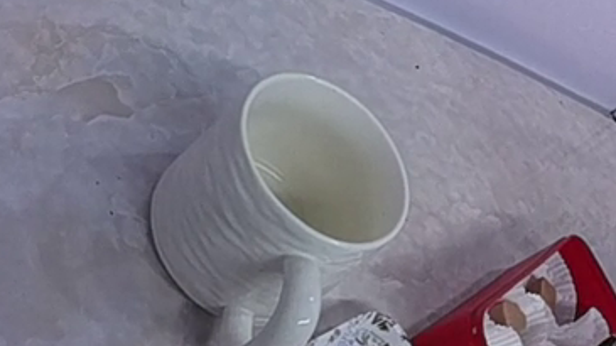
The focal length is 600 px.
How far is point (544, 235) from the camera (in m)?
0.505
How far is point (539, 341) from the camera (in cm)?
37.6
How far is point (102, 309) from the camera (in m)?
0.244
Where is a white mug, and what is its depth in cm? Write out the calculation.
Position in the image: (333, 188)
Edges: (192, 297), (379, 121)
Span in the image = sqrt((379 - 192)^2 + (297 - 121)^2) = 257 px
Actual span ≈ 12.1 cm
Distance = focal length * actual span / span in the image = 600 * 12.1 / 257 = 28.2 cm
